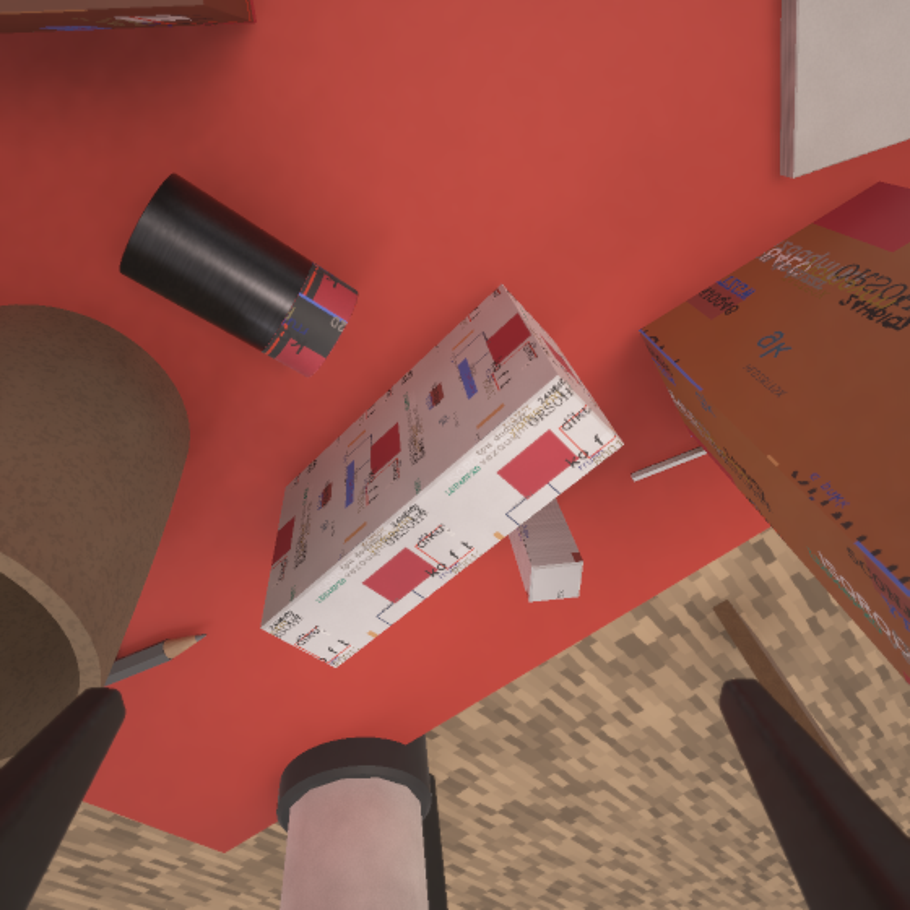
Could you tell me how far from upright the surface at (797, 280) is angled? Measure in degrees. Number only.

0

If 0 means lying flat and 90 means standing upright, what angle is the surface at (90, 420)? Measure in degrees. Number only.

88

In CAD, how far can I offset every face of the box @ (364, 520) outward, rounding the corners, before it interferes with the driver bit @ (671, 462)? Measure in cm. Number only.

7.5

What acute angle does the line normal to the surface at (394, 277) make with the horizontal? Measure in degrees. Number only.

90

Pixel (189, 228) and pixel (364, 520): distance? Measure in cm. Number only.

9.4

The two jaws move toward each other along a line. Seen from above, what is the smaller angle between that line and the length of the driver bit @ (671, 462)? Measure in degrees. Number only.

21

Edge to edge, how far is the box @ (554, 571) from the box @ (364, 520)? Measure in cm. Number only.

3.8

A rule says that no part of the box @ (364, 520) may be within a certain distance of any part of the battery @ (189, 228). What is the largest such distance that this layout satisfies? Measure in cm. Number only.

3.1

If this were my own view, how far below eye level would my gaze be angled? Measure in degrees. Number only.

56

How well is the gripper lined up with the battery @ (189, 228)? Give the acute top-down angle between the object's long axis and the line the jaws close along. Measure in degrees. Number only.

37

